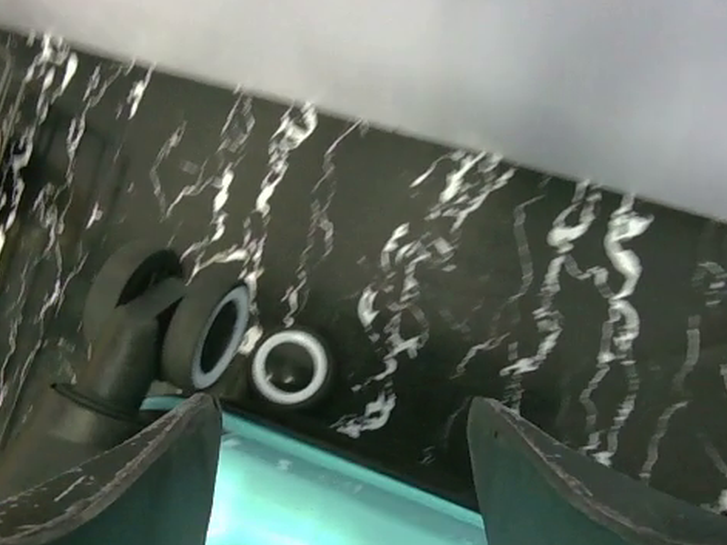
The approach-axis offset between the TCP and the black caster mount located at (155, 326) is 0.06 m.
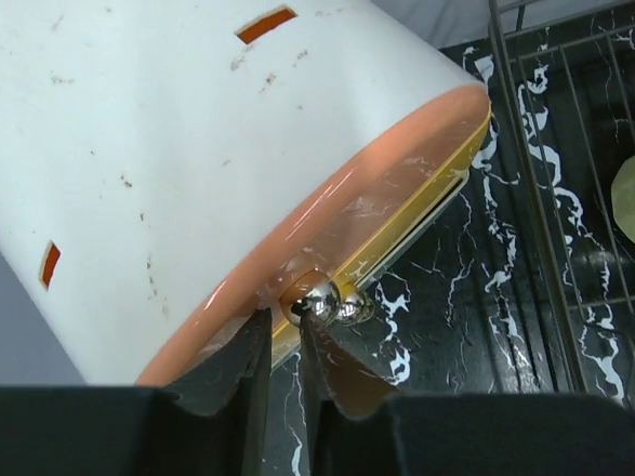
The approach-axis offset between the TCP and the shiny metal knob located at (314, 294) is 0.01 m.
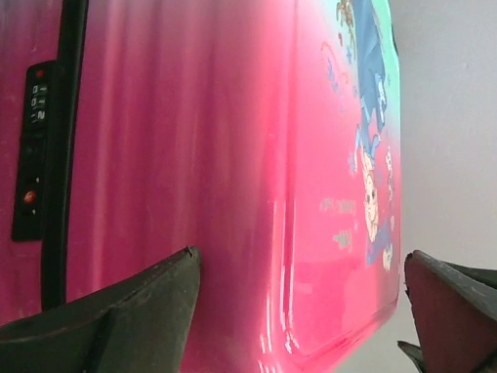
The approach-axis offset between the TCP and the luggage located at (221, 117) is 0.04 m.
